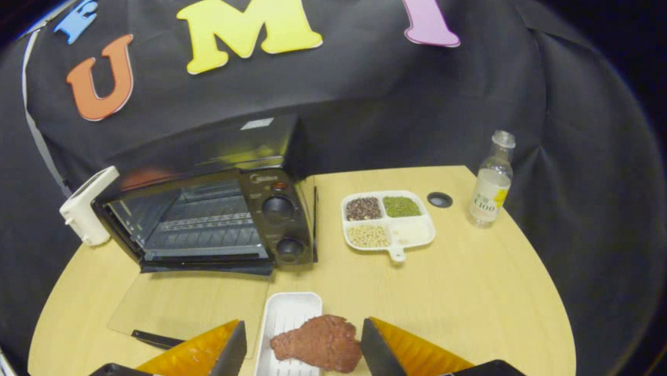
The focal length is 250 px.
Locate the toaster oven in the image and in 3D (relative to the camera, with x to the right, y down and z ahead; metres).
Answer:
[214, 208], at (-0.241, 0.041, 0.462)

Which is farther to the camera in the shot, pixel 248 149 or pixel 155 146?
pixel 155 146

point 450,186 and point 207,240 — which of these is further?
point 450,186

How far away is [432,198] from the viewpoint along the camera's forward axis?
49.8 cm

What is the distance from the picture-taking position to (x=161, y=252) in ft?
1.15

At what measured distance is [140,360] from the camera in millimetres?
189

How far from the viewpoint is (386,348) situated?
9.6cm

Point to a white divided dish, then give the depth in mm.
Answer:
(414, 233), 396 mm

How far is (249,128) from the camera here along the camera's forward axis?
406 millimetres

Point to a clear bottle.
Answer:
(491, 181)

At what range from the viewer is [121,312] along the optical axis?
0.27m

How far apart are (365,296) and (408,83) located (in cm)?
59.0

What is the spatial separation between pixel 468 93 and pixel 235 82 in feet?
2.09

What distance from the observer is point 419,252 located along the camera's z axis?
37.6 cm

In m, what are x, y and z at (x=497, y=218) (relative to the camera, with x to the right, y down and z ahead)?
(0.349, 0.054, 0.436)

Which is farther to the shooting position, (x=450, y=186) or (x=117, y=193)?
(x=450, y=186)

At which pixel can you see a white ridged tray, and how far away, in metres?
(285, 367), 0.200 metres

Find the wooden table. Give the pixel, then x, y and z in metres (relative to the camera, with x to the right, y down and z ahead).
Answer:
(484, 308), at (0.229, 0.183, 0.268)

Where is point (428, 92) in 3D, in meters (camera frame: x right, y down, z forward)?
(0.266, -0.310, 0.601)

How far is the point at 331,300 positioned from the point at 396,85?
59.3 cm

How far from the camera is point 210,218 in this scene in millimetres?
433

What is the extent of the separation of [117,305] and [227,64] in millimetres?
685
